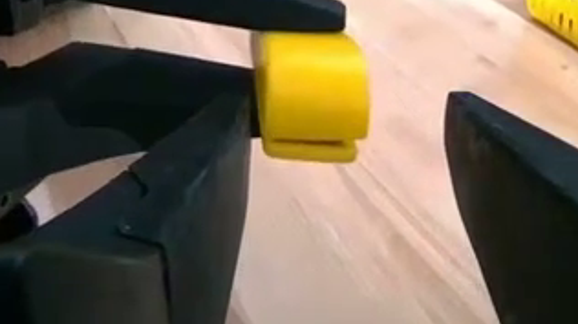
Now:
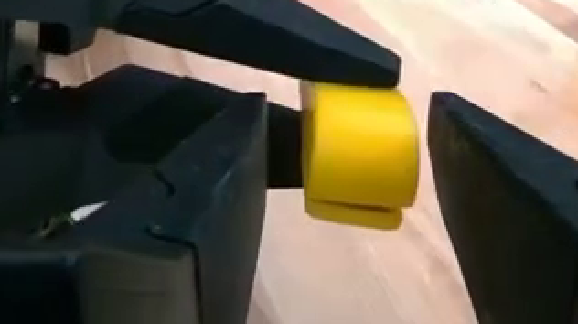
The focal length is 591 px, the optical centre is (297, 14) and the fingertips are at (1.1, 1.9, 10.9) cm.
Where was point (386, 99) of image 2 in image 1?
[334, 42]
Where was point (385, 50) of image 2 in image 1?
out of view
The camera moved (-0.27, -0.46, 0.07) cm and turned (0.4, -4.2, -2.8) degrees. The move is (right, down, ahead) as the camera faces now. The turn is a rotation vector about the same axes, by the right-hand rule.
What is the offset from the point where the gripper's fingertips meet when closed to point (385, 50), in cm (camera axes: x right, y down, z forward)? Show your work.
Same point in image 1: out of view, so can't triangulate
Depth ≈ 11.1 cm
Right of the camera = (x - centre x) × depth / focal length = (385 - 297) × 11.1 / 591 = 1.7 cm
Down from the camera = (y - centre y) × depth / focal length = (50 - 14) × 11.1 / 591 = 0.7 cm
Offset = (right, down, depth) - fingertips = (1.7, 0.7, 11.1) - (1.1, 1.9, 10.9) = (0.6, -1.2, 0.2) cm
Between the fingers? maybe
